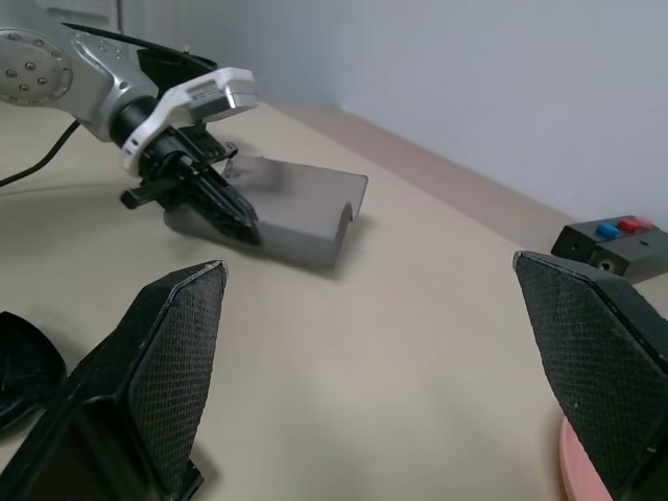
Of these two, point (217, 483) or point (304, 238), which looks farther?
point (304, 238)

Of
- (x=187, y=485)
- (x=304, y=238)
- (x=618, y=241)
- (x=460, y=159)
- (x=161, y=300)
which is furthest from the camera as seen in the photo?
(x=460, y=159)

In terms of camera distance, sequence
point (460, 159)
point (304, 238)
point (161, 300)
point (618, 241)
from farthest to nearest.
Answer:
point (460, 159)
point (618, 241)
point (304, 238)
point (161, 300)

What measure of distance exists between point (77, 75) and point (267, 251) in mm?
188

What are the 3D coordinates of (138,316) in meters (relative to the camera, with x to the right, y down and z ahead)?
(-0.032, 0.011, 0.069)

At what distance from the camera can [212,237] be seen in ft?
1.132

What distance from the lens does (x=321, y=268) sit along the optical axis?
1.149ft

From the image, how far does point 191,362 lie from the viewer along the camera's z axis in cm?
7.6

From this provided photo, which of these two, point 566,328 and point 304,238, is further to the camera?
point 304,238

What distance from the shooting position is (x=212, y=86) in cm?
30.1

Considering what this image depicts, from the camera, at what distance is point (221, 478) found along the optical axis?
0.179m

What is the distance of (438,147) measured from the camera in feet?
2.380

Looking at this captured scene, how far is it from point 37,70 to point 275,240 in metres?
0.201

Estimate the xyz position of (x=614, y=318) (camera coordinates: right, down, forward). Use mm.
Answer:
(47, 11, 67)

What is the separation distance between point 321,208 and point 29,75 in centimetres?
23.4

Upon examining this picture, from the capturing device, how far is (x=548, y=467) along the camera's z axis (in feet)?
0.709

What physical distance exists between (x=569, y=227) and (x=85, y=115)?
1.577 feet

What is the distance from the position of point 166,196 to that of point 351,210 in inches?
6.21

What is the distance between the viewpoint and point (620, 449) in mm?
64

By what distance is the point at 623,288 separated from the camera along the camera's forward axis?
72mm

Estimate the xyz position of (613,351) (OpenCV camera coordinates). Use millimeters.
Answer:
(46, 16, 66)

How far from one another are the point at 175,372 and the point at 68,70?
31.0cm

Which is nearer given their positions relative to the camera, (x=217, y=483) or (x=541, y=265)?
(x=541, y=265)
